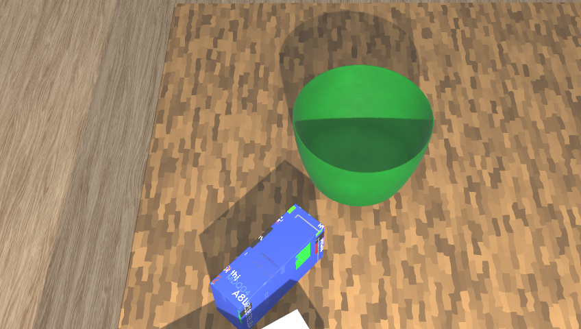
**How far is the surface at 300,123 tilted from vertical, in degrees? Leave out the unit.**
9

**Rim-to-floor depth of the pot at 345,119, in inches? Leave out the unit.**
4.3

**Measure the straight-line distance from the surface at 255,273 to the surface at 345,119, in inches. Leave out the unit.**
13.5

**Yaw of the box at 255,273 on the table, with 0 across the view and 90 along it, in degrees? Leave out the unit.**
47

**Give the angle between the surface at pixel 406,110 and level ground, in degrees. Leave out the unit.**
80

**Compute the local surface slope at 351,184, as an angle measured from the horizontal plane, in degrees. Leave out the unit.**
83

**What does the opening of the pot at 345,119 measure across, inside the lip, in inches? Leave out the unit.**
7.7

